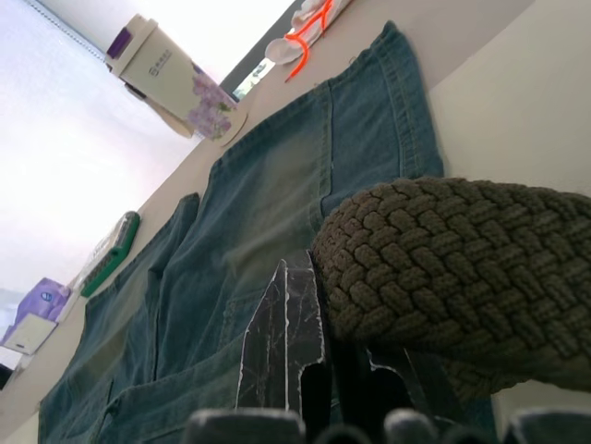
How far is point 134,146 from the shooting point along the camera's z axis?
87.6cm

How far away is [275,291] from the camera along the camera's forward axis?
7.3 centimetres

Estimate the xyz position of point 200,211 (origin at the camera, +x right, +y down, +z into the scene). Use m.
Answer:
(-0.112, -0.010, 0.428)

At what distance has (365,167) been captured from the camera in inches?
9.38

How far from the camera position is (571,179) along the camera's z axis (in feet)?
0.46

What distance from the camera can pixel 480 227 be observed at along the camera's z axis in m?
0.07

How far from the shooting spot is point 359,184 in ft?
0.76

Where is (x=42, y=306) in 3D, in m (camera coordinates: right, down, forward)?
(-0.516, 0.176, 0.730)

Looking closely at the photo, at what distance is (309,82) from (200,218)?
198mm

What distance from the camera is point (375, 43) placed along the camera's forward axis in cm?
31.2

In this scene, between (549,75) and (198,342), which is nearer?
(549,75)

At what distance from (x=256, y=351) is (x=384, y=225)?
0.03m

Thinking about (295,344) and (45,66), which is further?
(45,66)

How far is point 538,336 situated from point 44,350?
0.86m

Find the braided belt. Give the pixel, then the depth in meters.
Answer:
(461, 269), 0.062 meters

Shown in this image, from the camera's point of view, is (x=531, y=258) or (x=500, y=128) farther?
(x=500, y=128)

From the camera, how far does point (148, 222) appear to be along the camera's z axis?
0.65 metres

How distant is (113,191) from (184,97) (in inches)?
23.09
